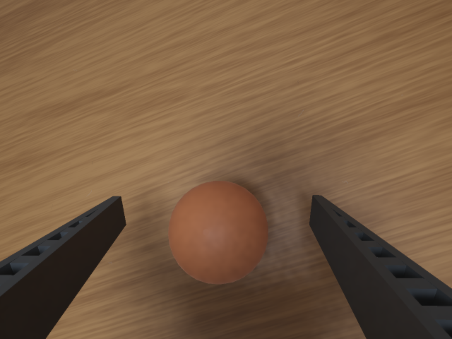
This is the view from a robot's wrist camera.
<question>What's the remaining forward stroke to the spot at pixel [144, 159]? Report lengths in cm.</question>
<answer>6.3 cm</answer>
<question>To point the jaws dead-on at the spot at pixel [50, 6], how much should they move horizontally and vertically in the gripper's own frame? Report lengths in cm.</question>
<answer>Left 18.0 cm, then up 14.2 cm</answer>
<question>Where's the spot at pixel [240, 95] relative to the claw, left or right?</question>
<answer>Right</answer>
<question>Does the hand have to go higher or lower in its camera image to point at the spot at pixel [240, 95]?</question>
<answer>Up</answer>
<question>In this wrist-cam shot, is the spot at pixel [144, 159] on the left or the right side of the fingers?</question>
<answer>Left</answer>
<question>State the distance between the gripper fingertips and the ball. Report lengths in cm.</question>
<answer>2.0 cm</answer>
<question>Quick one: depth of the spot at pixel [240, 95]? Report lengths in cm.</question>
<answer>18.2 cm</answer>
